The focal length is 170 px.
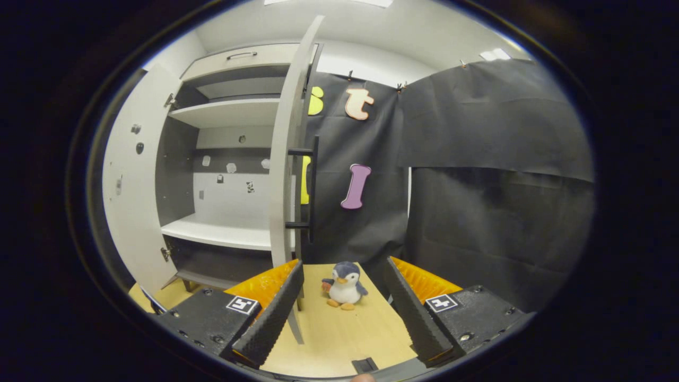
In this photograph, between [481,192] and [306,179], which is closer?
[481,192]

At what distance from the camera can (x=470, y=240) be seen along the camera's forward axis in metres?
0.569

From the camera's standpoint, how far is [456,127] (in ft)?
1.889

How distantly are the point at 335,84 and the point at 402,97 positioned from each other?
17.83 inches

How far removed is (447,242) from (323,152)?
84.0 centimetres

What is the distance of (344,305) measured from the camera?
0.592 metres

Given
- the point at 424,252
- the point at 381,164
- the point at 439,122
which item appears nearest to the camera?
the point at 439,122

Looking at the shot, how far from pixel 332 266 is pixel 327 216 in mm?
363

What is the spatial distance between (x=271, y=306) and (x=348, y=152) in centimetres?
92.2

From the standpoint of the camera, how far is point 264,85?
46.2 centimetres

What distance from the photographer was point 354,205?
97.9cm

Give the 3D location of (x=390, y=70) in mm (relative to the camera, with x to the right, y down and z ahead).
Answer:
(391, -1113, 937)

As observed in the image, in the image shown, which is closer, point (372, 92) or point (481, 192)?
point (481, 192)

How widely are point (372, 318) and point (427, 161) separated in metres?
0.875

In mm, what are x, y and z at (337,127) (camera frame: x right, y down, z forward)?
(-15, -432, 882)

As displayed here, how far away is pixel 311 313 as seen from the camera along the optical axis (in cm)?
54.2

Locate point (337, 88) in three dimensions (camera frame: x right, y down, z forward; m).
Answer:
(-0.020, -0.765, 0.868)

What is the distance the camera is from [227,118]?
1.363 feet

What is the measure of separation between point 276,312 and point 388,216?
3.390 feet

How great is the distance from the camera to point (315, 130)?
2.854ft

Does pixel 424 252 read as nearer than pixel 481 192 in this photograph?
No

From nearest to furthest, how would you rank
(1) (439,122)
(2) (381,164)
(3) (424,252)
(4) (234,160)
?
(4) (234,160) < (1) (439,122) < (3) (424,252) < (2) (381,164)

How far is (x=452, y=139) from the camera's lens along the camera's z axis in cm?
61.3
